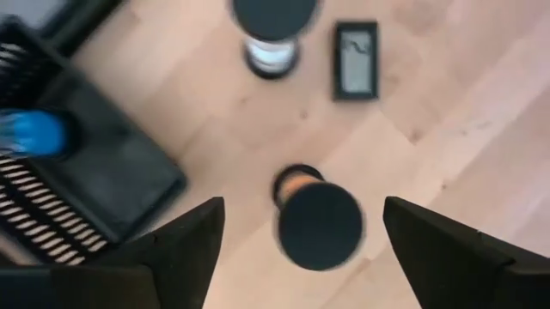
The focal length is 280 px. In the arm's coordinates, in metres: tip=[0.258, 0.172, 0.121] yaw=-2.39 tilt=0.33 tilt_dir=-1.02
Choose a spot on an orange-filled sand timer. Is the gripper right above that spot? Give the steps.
Orange-filled sand timer: at (318, 218)
Where the gripper would land: (294, 195)
Offset right in the picture ≈ 0.012 m
Offset up in the picture ≈ -0.012 m
Picture right, in the arm's axes = (cos(yaw), sin(yaw)) = (cos(-2.39), sin(-2.39)) = (-0.731, -0.683)
Picture up, in the arm's axes = (-sin(yaw), cos(yaw)) = (0.683, -0.731)
Move = offset right * picture right + offset up * picture up = 0.012 * (-0.731, -0.683) + (-0.012) * (0.683, -0.731) = (-0.017, 0.001) m
Goal = tip + move = (0.258, 0.172) + (-0.017, 0.001) = (0.241, 0.173) m
Length of the move = sqrt((-0.017)^2 + 0.001^2) = 0.017 m
Lined up (within 0.02 m)? 0.017 < 0.02, so yes
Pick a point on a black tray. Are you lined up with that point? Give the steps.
Black tray: at (102, 185)
Where the gripper would land: (294, 195)
Offset right in the picture ≈ -0.148 m
Offset up in the picture ≈ -0.006 m, after correcting for the viewing angle (in raw pixels, the point is above the landing spot)
Picture right, in the arm's axes = (cos(yaw), sin(yaw)) = (cos(-2.39), sin(-2.39)) = (-0.731, -0.683)
Picture up, in the arm's axes = (-sin(yaw), cos(yaw)) = (0.683, -0.731)
Move = offset right * picture right + offset up * picture up = -0.148 * (-0.731, -0.683) + (-0.006) * (0.683, -0.731) = (0.104, 0.105) m
Goal = tip + move = (0.258, 0.172) + (0.104, 0.105) = (0.362, 0.277) m
Length of the move = sqrt(0.104^2 + 0.105^2) = 0.148 m
Lined up (within 0.02 m)? 0.148 >= 0.02, so no
